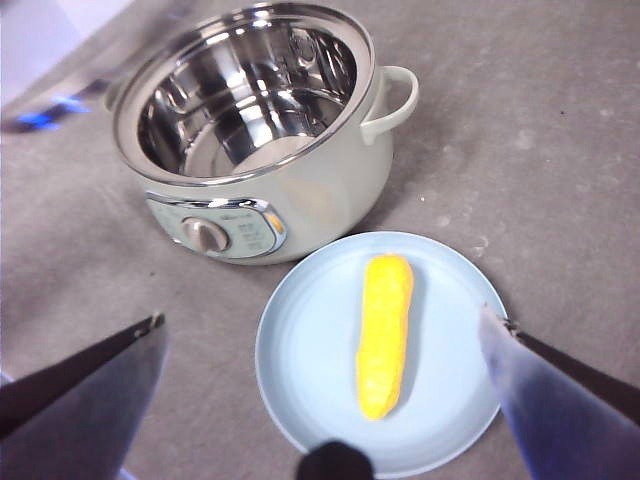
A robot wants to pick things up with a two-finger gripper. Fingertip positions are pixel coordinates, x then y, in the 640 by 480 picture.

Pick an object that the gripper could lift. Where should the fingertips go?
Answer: [[352, 334], [421, 341]]

